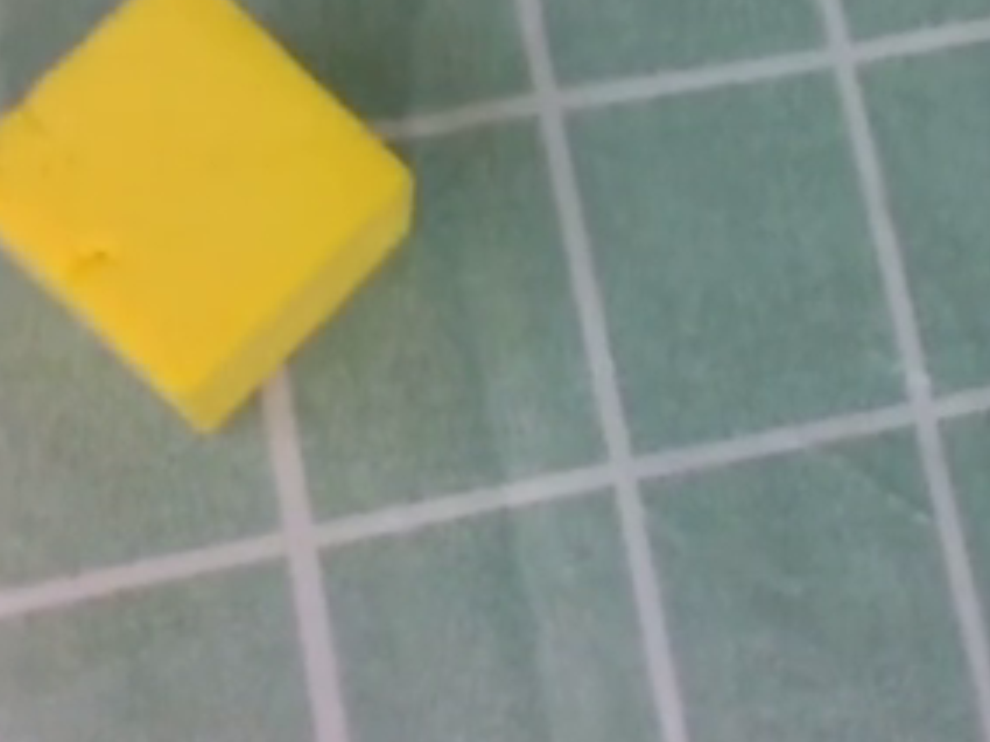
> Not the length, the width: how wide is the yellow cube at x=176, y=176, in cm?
My estimate is 4.3 centimeters.
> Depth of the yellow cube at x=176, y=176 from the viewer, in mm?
240 millimeters or so.
